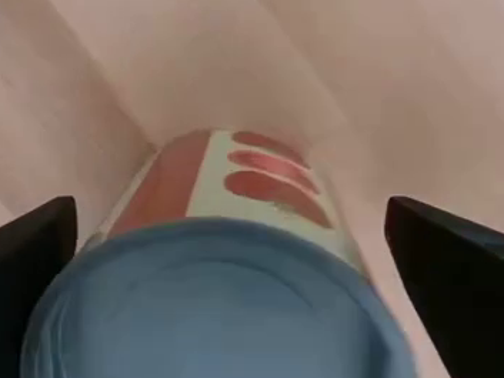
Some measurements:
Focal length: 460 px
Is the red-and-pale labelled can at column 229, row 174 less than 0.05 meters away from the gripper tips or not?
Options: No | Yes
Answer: Yes
